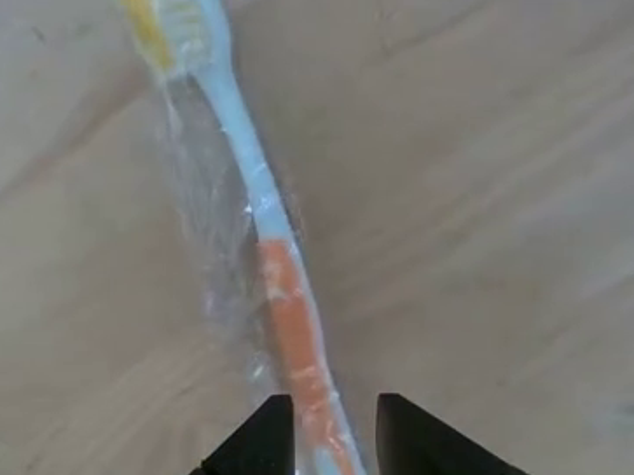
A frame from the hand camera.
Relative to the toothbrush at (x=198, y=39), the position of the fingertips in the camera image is lower.
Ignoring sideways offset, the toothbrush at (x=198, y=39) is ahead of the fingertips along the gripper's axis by 0.03 metres.
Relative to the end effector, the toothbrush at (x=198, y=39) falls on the left.
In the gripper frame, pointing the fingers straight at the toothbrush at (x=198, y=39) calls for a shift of 0.03 metres to the left and 0.07 metres up.
